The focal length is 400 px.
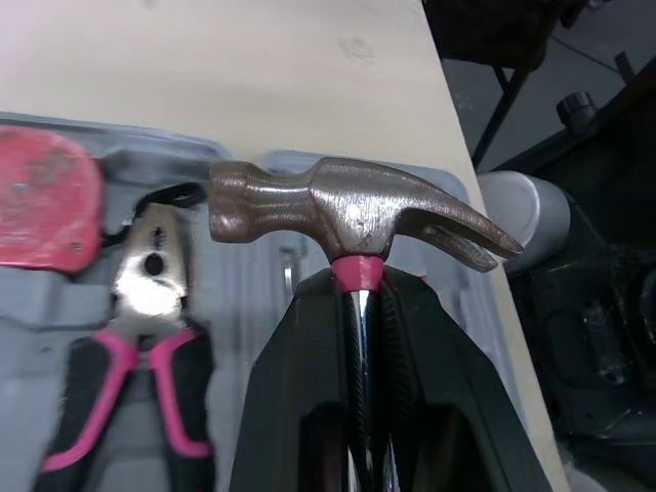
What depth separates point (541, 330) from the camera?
313 millimetres

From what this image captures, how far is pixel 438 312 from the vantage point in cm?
7.6

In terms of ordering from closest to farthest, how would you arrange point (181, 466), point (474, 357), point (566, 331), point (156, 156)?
point (474, 357)
point (181, 466)
point (156, 156)
point (566, 331)

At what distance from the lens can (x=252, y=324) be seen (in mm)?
157

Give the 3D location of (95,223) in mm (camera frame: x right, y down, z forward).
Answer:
(-86, -9, 153)

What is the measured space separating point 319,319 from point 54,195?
132 millimetres

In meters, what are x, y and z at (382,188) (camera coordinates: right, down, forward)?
(0.014, -0.014, 0.095)

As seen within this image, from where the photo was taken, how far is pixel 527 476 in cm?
5.4

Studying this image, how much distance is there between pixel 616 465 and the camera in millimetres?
273

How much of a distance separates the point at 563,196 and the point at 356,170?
349mm

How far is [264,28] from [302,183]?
188mm

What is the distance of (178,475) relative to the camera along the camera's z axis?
0.442 ft

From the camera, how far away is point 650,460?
0.848 feet

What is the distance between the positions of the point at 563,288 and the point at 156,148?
30.0 centimetres

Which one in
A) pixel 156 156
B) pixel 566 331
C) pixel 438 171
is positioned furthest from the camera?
pixel 566 331

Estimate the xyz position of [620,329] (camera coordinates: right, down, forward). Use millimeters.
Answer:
(202, 56, 271)

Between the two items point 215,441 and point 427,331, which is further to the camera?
point 215,441

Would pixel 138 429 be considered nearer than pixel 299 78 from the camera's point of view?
Yes

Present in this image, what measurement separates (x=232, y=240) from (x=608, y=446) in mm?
310

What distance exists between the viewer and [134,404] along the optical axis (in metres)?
0.14

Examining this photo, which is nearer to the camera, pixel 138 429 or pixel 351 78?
pixel 138 429

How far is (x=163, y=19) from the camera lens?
22.2cm

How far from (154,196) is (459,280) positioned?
0.14 m
